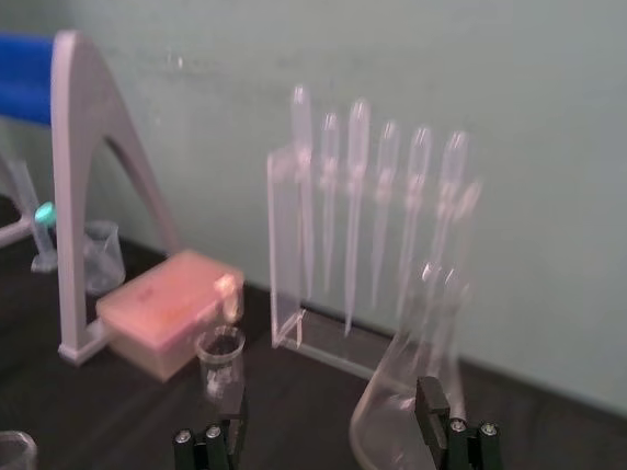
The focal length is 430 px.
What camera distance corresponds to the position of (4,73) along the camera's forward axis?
0.37m

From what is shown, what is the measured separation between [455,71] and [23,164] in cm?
53.3

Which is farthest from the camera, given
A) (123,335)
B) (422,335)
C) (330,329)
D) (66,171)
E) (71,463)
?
(330,329)

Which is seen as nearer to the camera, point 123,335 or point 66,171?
point 66,171

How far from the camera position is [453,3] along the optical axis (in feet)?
1.71

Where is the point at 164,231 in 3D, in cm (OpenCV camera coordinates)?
(-16.1, -0.3, 46.4)

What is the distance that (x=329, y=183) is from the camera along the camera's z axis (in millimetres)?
333

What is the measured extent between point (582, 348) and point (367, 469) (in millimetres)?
470

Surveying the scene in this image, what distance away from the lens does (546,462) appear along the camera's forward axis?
0.32 meters

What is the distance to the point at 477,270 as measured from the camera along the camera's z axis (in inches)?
25.53

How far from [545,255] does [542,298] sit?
0.226 feet

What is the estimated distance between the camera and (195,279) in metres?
0.42

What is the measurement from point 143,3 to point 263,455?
0.75 metres

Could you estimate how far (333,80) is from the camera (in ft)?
2.08

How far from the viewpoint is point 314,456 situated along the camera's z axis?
1.040 ft

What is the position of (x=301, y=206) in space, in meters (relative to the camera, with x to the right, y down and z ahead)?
(-0.010, -0.025, 0.380)

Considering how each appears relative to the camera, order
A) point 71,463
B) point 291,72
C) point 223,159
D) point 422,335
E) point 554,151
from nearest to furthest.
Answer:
point 422,335 → point 71,463 → point 554,151 → point 291,72 → point 223,159

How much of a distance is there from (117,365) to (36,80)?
0.844 ft

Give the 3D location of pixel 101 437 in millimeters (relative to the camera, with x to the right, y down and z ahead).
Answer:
(-165, 158, 327)

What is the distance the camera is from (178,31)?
730mm

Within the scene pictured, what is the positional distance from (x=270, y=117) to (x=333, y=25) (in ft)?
0.59

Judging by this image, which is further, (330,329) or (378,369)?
(330,329)

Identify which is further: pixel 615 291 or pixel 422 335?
pixel 615 291
